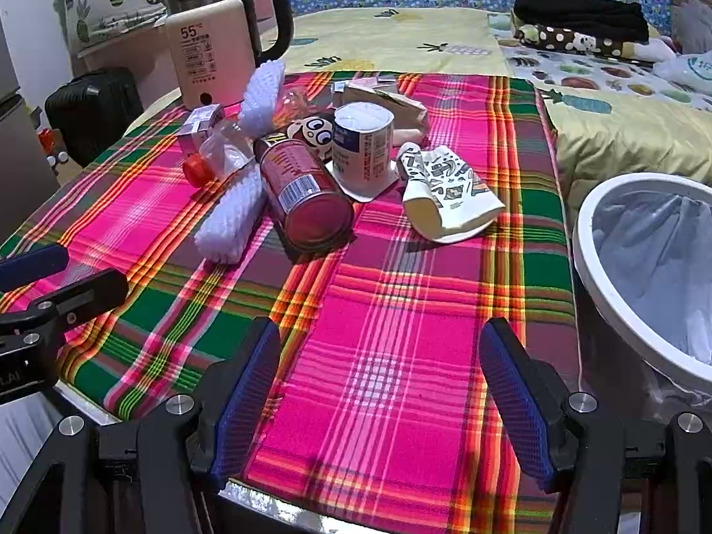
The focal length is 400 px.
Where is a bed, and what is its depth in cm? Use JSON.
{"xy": [673, 122], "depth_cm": 59.0}
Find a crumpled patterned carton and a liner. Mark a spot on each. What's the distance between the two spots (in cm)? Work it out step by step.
Crumpled patterned carton: at (449, 193), depth ~ 29.8 cm
Liner: at (692, 277), depth ~ 32.0 cm
Difference in the image plane ~ 29.4 cm
Depth difference = 32.0 - 29.8 = 2.2 cm
Distance = sqrt(difference in the image plane**2 + depth difference**2) = sqrt(29.4**2 + 2.2**2) = 29.5 cm
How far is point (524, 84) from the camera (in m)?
0.502
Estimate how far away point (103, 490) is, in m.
0.054
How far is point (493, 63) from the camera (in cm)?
85.0
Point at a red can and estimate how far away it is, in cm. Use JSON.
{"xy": [305, 193], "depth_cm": 25.3}
